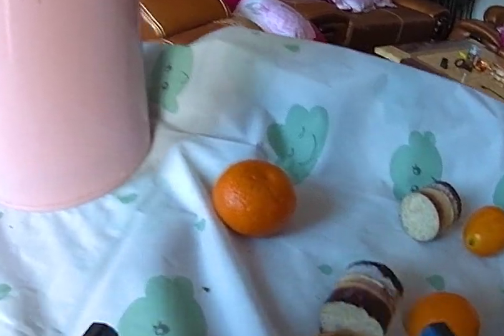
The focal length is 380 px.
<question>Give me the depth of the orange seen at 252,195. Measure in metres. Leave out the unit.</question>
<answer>0.203</answer>
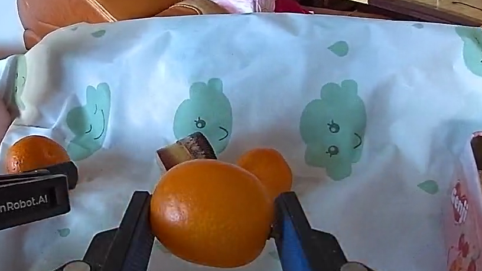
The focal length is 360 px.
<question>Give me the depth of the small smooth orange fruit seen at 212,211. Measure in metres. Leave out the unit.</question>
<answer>0.101</answer>
